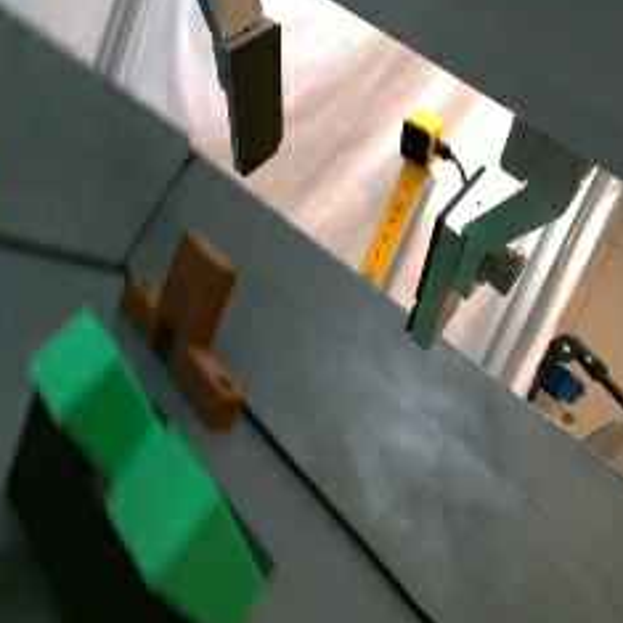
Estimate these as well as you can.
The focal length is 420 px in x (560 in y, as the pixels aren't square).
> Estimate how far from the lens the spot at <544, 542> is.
roughly 35.6cm
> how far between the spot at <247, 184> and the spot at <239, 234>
roughly 12.6cm
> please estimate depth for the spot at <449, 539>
roughly 35.8cm
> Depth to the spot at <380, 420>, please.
roughly 41.9cm
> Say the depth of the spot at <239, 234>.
roughly 57.1cm
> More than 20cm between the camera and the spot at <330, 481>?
yes
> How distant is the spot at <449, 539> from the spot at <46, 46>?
roughly 58.2cm
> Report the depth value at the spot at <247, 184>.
roughly 67.2cm
